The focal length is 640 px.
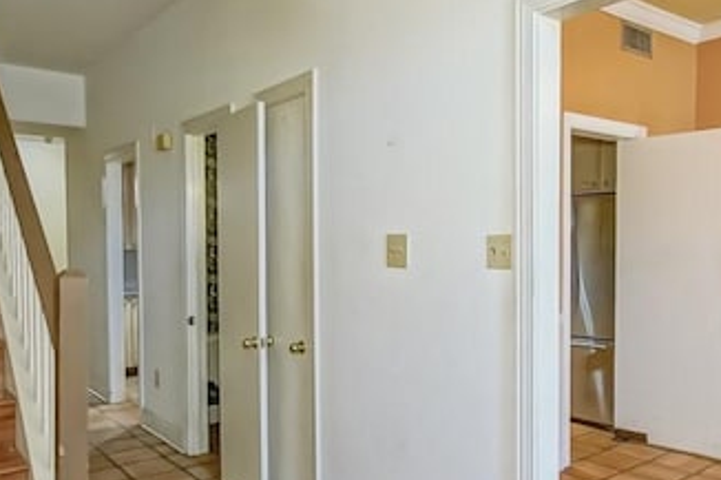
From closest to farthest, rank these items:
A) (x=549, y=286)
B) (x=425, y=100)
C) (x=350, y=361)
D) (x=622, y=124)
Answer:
(x=549, y=286), (x=425, y=100), (x=350, y=361), (x=622, y=124)

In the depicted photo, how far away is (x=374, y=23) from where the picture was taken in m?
2.59

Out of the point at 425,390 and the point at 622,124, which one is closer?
the point at 425,390

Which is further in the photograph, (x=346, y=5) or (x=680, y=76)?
(x=680, y=76)

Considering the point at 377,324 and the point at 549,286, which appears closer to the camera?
the point at 549,286

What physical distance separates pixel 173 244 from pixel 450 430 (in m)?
2.71

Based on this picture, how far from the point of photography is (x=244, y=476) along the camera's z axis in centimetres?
342

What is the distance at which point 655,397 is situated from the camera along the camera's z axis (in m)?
4.01

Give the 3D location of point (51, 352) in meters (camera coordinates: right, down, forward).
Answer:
(-1.10, 0.41, 2.39)

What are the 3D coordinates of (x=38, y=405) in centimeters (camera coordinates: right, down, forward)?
(-118, 62, 247)

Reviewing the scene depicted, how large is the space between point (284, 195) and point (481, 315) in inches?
54.9

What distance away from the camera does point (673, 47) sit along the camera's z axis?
4.51 metres

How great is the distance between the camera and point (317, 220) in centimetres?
294

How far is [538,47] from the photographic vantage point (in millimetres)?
1932

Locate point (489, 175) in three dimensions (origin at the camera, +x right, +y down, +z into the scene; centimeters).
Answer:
(44, -21, 210)

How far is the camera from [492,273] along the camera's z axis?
2105mm

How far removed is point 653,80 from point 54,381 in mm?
4044

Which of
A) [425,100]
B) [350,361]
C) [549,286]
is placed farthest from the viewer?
[350,361]

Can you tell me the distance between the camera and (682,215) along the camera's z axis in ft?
12.7

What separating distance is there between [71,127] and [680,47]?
507 cm

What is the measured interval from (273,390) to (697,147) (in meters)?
2.89

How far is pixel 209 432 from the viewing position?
4393 mm

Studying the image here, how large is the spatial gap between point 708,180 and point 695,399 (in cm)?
135
